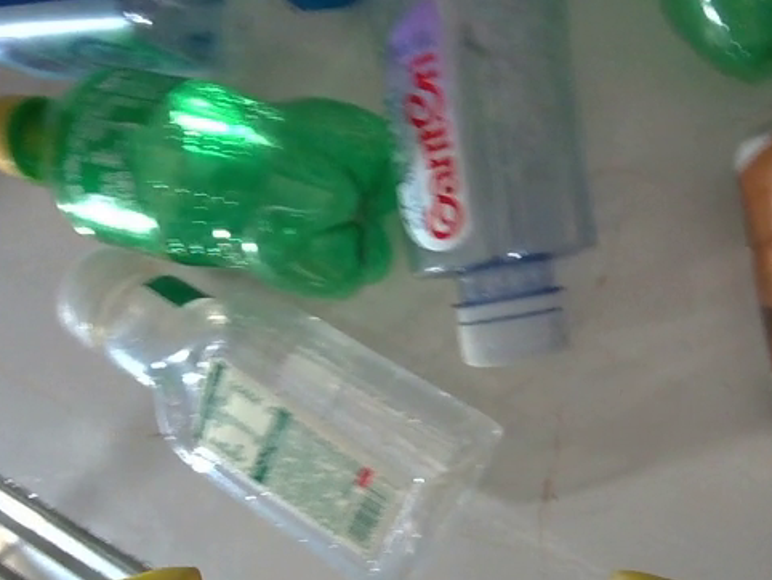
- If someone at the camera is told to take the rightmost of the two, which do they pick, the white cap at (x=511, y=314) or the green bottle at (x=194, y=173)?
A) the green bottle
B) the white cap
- B)
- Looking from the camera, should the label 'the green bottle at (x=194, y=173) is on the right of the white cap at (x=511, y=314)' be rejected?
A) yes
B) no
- A)
